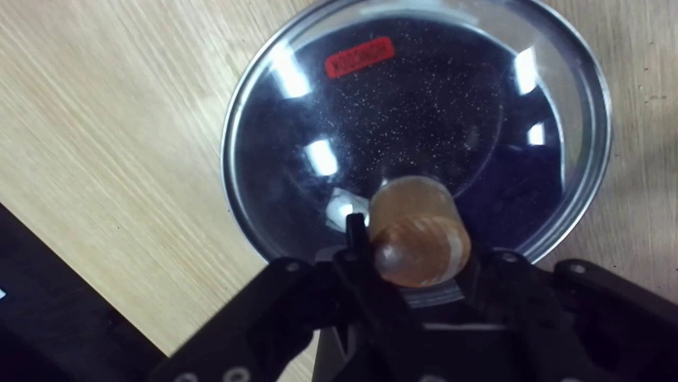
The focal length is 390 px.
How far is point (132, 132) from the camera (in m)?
0.28
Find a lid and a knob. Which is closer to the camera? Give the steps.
Lid: at (424, 106), depth ≈ 17.5 cm
Knob: at (418, 234), depth ≈ 14.0 cm
Depths: 14.0 < 17.5
Closer to the camera: knob
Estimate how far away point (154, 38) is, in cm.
24.6
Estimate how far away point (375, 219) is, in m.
0.15
